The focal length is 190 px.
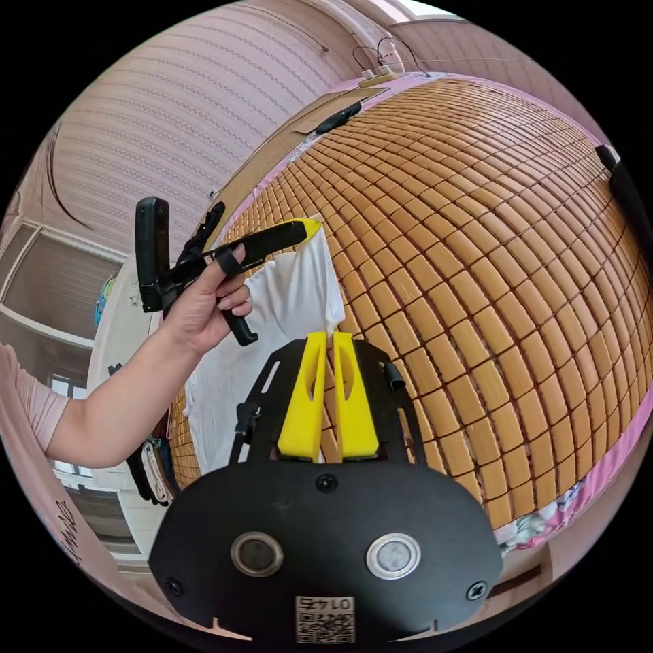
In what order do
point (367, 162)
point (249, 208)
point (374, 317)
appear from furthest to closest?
point (249, 208)
point (367, 162)
point (374, 317)

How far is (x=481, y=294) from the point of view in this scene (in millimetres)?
116

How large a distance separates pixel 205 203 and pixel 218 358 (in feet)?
4.744

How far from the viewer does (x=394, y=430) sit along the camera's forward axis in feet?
0.202

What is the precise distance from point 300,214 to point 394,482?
35.2 cm

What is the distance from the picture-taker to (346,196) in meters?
0.232

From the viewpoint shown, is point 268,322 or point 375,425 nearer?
point 375,425

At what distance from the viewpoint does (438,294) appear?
137 mm

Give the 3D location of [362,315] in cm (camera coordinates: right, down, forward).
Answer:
(3.5, -1.6, 17.8)

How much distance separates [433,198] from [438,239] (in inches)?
2.32

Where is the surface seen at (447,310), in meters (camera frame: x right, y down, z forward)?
(0.096, -0.017, 0.131)

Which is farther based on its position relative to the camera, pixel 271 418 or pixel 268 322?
pixel 268 322

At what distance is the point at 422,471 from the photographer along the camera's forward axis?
4.4 cm

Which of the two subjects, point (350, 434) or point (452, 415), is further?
point (452, 415)

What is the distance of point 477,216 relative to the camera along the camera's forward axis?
123 millimetres

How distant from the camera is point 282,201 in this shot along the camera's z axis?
344mm

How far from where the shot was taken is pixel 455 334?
12.5 centimetres

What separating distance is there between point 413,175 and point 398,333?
202mm

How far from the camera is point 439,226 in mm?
146

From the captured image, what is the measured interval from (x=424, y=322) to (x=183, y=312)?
8.55 inches

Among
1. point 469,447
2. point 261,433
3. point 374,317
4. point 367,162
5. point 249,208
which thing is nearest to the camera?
point 261,433

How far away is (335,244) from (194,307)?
0.176m

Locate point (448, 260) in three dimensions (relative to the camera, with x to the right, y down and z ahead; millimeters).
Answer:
(106, -62, 136)
